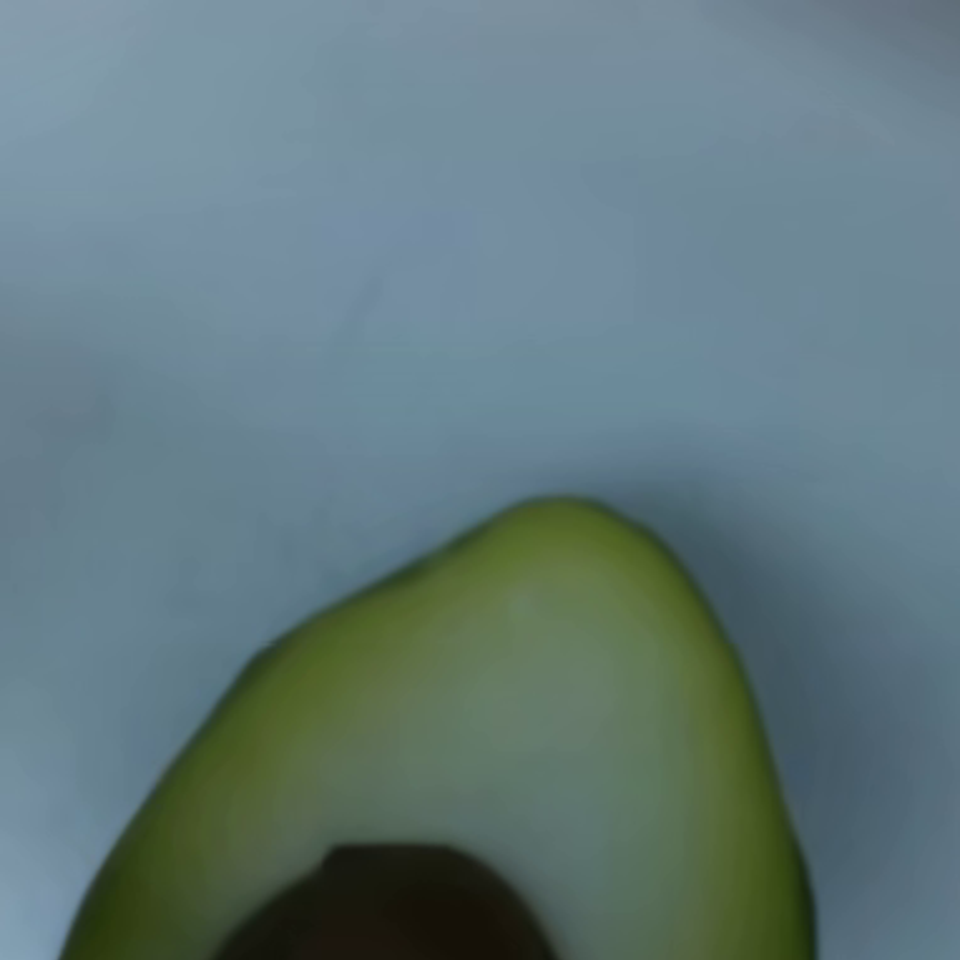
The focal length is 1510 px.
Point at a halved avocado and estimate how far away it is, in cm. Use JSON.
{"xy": [453, 880], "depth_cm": 12.6}
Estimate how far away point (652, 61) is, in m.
0.157
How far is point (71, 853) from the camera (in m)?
0.165
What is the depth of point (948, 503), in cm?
15.9
